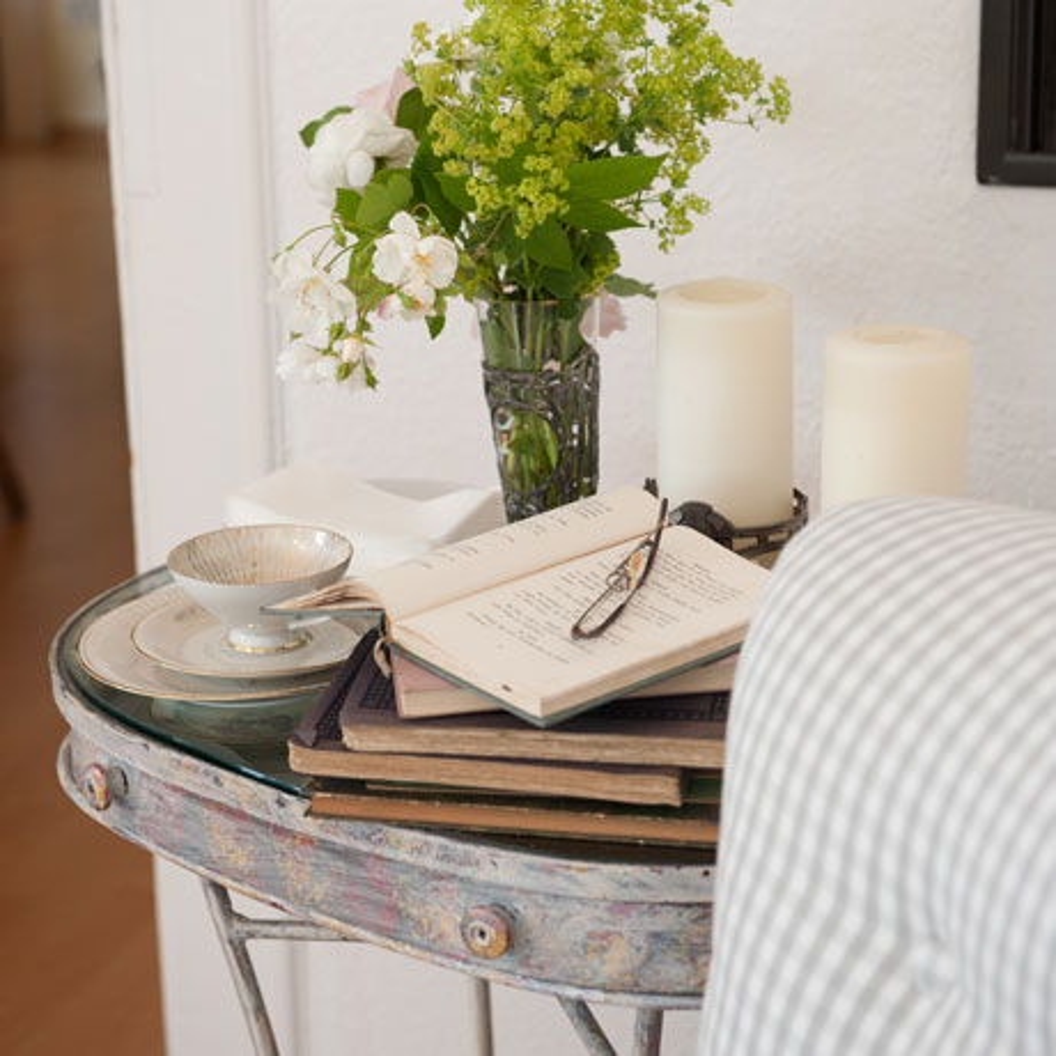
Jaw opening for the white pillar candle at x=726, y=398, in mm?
78 mm, roughly.

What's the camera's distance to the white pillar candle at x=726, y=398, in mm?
Depth: 1589 mm.

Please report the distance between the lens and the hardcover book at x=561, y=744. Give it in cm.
Maybe 136.3 cm.

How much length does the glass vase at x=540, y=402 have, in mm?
It comes to about 122 mm.

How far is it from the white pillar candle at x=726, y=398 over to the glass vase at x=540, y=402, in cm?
Roughly 10.9 cm in a straight line.

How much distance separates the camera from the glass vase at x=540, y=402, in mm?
Around 1603 mm.

